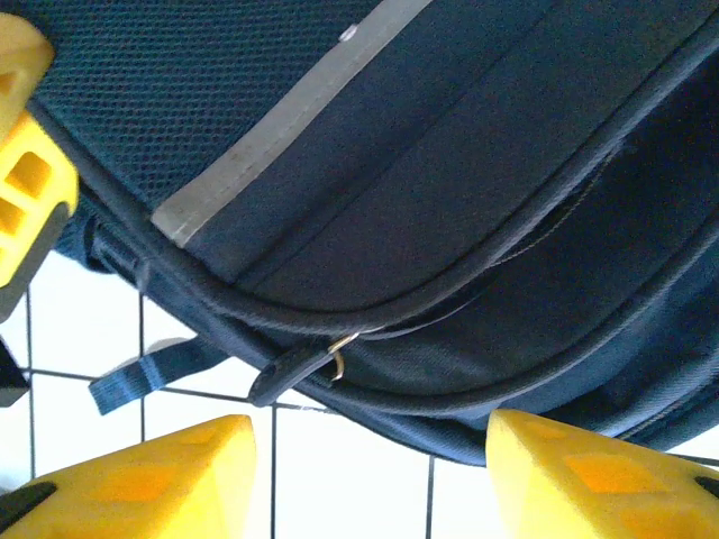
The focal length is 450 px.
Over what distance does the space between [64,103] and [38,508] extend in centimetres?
8.4

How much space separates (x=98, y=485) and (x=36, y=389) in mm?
339

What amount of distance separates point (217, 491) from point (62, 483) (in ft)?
0.074

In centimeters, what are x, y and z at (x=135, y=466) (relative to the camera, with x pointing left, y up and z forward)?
(3.6, -3.1, 7.0)

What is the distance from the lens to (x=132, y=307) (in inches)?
11.86

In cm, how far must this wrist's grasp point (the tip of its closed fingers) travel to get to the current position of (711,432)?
21.9

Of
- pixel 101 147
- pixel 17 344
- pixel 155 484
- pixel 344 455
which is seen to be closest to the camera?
pixel 155 484

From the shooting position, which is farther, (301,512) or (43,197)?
(301,512)

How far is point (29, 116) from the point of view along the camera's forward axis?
101mm

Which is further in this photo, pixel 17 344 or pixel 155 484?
pixel 17 344

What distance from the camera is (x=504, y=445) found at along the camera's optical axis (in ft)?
0.270

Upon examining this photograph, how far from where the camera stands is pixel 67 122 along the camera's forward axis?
9.8cm

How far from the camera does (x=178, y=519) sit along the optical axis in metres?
0.059

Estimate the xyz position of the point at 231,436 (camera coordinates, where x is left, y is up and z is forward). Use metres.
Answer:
(0.023, -0.030, 0.081)

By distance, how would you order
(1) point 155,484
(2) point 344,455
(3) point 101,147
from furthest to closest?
(2) point 344,455 > (3) point 101,147 > (1) point 155,484

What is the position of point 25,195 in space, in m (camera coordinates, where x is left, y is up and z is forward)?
(0.081, 0.019, 0.107)

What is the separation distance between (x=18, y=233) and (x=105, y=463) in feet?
0.234

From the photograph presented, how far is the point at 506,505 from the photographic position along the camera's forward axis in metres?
0.083

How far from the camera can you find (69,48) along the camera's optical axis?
101 mm

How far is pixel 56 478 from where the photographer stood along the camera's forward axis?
66mm

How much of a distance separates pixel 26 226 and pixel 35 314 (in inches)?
10.57

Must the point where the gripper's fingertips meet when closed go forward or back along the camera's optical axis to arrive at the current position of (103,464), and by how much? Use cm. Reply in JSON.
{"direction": "back", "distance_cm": 2.3}

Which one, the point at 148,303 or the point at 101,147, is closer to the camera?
the point at 101,147

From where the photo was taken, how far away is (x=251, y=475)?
9.3 cm

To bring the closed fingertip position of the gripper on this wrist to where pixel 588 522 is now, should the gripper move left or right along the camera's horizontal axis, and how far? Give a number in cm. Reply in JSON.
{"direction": "right", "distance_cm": 2.6}

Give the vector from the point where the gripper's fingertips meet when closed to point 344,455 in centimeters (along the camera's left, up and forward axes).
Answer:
(1.1, -7.6, 17.7)

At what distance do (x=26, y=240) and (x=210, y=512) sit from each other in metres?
0.087
